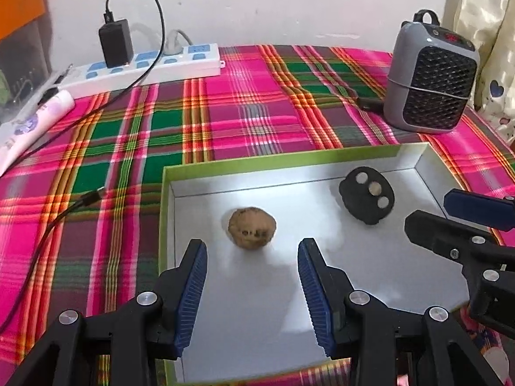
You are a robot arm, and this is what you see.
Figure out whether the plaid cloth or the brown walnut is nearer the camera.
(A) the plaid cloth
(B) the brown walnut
(B)
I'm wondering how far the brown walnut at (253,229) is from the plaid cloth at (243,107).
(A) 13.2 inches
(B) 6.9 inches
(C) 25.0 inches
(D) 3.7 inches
(B)
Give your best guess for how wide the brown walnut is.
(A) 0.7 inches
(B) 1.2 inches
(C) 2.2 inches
(B)
